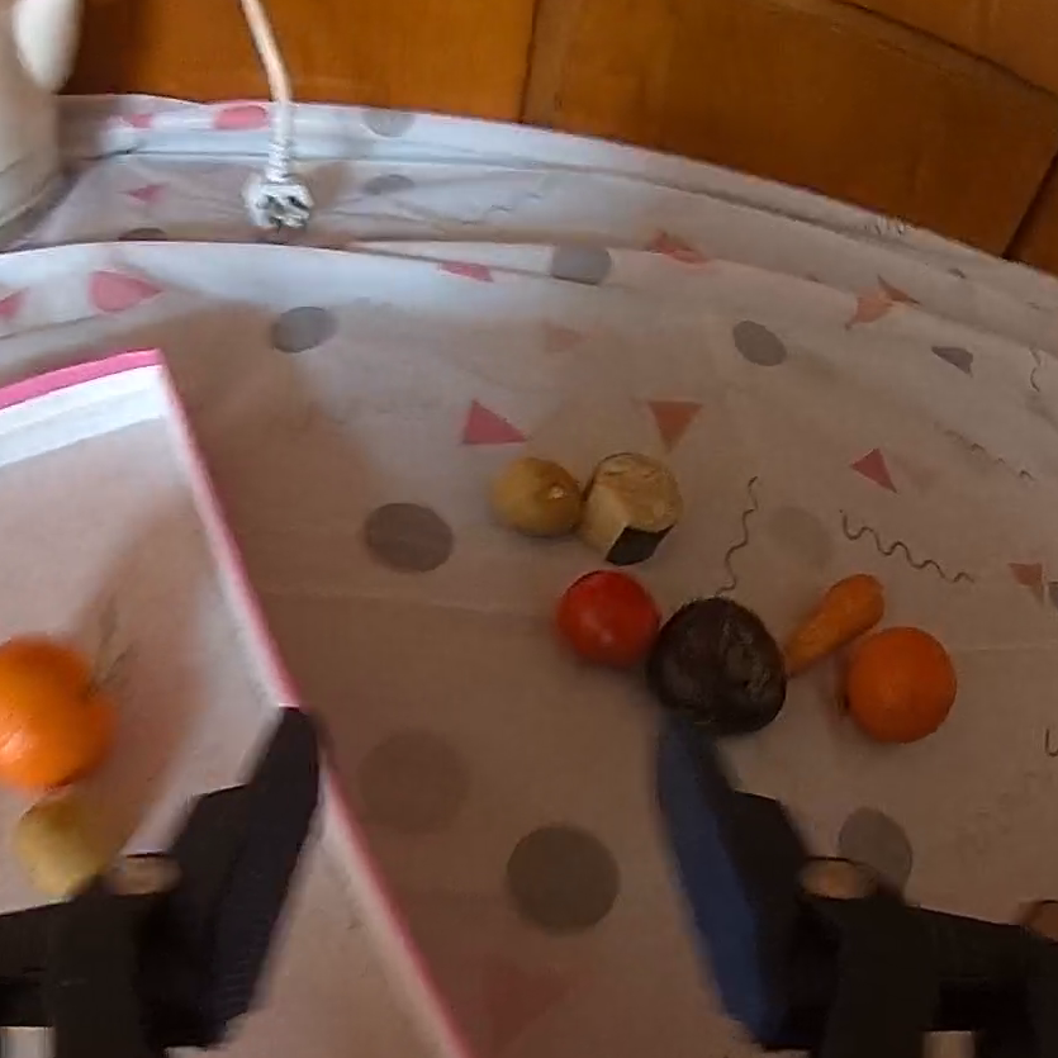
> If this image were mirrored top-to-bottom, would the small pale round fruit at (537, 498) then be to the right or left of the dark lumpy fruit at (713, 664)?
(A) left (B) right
A
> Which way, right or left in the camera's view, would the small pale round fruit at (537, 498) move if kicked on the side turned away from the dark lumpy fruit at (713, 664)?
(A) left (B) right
B
